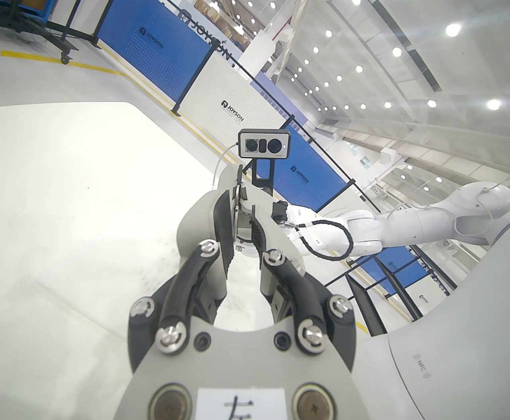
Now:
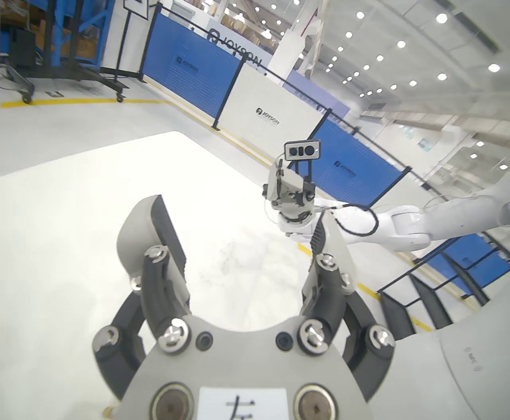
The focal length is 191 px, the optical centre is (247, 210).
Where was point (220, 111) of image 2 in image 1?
[182, 96]
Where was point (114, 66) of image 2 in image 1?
[64, 22]
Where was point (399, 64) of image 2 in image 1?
[354, 86]
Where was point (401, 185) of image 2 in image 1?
[345, 195]
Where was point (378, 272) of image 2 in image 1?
[319, 272]
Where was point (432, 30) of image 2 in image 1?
[387, 61]
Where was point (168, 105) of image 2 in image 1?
[122, 78]
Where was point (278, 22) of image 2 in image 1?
[252, 20]
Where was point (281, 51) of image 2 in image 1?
[251, 50]
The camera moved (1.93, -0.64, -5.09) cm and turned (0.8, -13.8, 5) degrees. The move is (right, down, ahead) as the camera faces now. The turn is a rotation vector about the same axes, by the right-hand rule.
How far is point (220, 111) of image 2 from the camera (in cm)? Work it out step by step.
In image 1: (182, 96)
Lens distortion: small
With the camera's turn undone = (182, 96) rotated by (-0.8, 13.8, -5) degrees = (222, 109)
Shift in x = 222 − 220 = 2 px, too small to triangulate
Depth by eye ≈ 284.7 cm
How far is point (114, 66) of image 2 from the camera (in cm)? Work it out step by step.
In image 1: (64, 22)
Lens distortion: too large to triangulate
Depth by eye ≈ 246.5 cm
